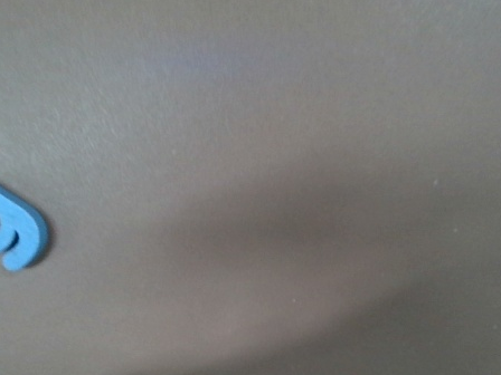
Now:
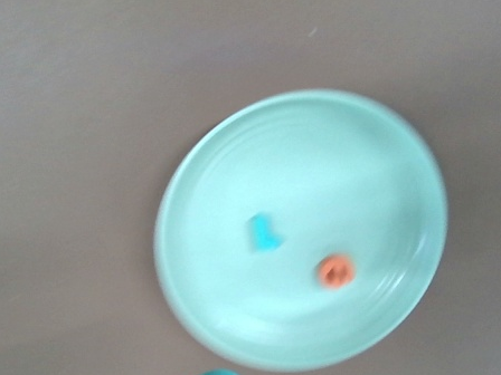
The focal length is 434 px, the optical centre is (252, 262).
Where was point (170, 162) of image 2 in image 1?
out of view
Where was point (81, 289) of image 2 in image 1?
out of view
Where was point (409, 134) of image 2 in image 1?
out of view
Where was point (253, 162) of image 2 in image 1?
out of view
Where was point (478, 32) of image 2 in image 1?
out of view
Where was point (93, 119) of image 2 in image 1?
out of view
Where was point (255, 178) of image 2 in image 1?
out of view
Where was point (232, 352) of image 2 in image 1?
out of view
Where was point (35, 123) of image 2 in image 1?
out of view
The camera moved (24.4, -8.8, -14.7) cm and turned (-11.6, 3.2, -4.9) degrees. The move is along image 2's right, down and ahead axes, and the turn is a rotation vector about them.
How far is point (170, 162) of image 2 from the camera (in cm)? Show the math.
Match in image 1: out of view, so can't triangulate
Depth ≈ 29.1 cm
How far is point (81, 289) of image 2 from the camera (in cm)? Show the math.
Match in image 1: out of view, so can't triangulate
Depth ≈ 32.0 cm
